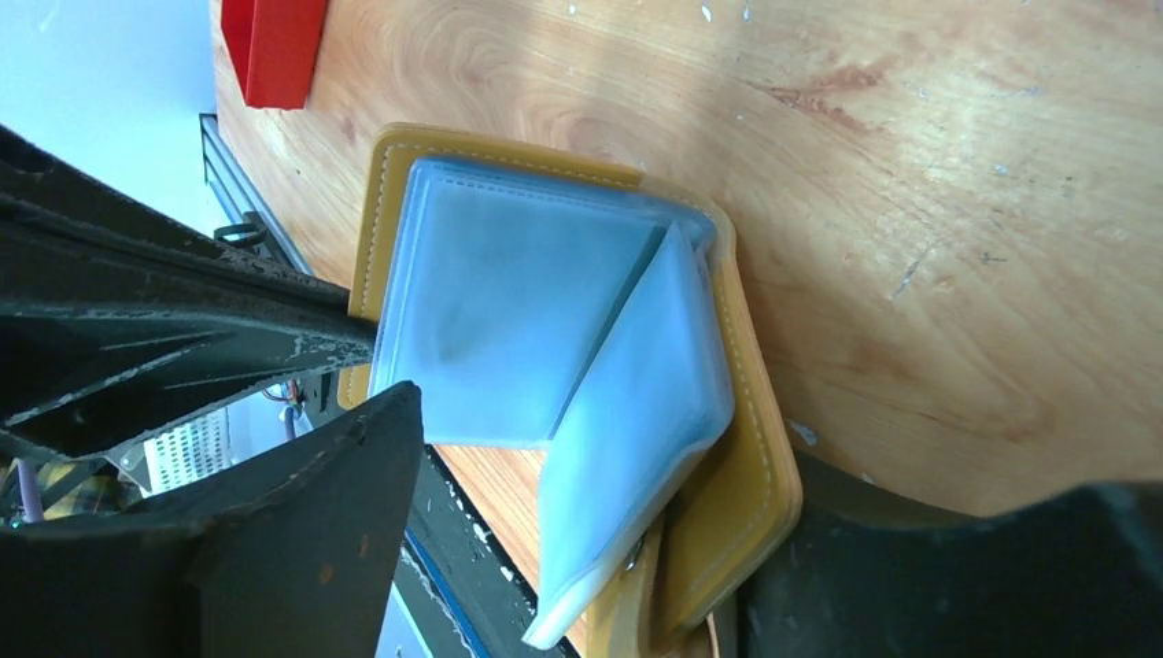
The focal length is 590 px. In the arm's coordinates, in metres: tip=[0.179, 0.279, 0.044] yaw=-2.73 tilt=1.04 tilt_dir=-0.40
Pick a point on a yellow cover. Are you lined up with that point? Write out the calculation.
Yellow cover: pixel (733, 510)
Where the gripper would land if lowered vertically: (576, 390)
Gap right in the image ≈ 0.066 m
Gap up in the image ≈ 0.002 m
Image right, in the arm's axes = (cos(yaw), sin(yaw)) = (cos(-2.73), sin(-2.73)) = (-0.916, -0.400)
Image up, in the arm's axes = (-sin(yaw), cos(yaw)) = (0.400, -0.916)
Move = gap right × image right + gap up × image up = 0.066 × (-0.916, -0.400) + 0.002 × (0.400, -0.916) = (-0.060, -0.028) m
New position = tip + move = (0.179, 0.279) + (-0.060, -0.028) = (0.119, 0.251) m
Distance to move = √((-0.060)² + (-0.028)²) = 0.066 m
Lined up (within 0.02 m)? 0.066 ≥ 0.02, so no
